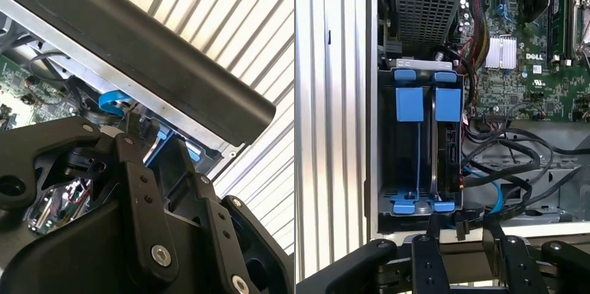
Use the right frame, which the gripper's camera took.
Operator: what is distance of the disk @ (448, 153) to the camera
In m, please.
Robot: I'd estimate 0.202 m.
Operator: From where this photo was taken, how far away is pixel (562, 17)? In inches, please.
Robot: It's roughly 12.8 in from the lens.
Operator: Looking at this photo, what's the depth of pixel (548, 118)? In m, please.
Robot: Maybe 0.357 m.
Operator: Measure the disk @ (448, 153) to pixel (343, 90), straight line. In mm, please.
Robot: roughly 213 mm
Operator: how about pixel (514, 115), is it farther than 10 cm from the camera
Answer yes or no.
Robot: Yes
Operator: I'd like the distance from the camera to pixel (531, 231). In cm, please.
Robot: Somewhere near 19.6 cm.
